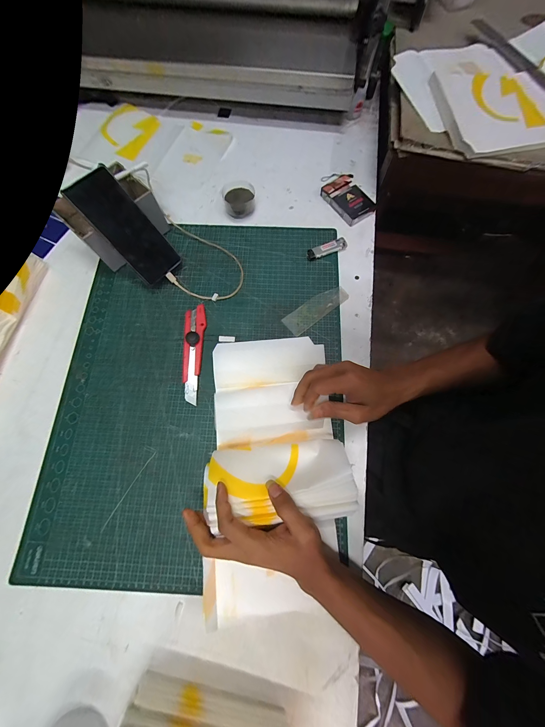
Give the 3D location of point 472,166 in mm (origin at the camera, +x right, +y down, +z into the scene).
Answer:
(349, -342, 429)

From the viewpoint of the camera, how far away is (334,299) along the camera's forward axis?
0.432 m

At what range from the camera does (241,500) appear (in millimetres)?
286

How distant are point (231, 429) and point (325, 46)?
2.695ft

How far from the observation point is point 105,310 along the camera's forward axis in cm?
43.6

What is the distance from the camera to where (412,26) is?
56.6 centimetres

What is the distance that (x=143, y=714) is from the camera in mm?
259

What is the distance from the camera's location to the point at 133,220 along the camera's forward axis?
390mm

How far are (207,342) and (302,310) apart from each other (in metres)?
0.172

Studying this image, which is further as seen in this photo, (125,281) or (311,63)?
(311,63)

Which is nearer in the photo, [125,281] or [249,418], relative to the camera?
[249,418]

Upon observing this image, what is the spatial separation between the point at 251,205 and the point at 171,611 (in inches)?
25.63

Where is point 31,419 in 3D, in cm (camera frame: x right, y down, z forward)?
(-37.5, 8.8, 38.4)

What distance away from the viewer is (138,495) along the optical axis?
0.349 meters

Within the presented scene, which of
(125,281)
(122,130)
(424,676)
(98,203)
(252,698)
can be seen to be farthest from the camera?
(122,130)

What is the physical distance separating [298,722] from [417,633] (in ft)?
0.566

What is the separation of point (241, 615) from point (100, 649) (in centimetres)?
18.1

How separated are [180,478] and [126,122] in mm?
784

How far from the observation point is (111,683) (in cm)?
29.7

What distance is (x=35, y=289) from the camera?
44.7 centimetres

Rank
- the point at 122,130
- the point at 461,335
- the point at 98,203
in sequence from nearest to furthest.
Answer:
the point at 98,203 → the point at 122,130 → the point at 461,335

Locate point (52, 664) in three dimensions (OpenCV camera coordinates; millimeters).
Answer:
(-269, 367, 300)

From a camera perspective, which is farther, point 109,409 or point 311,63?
point 311,63
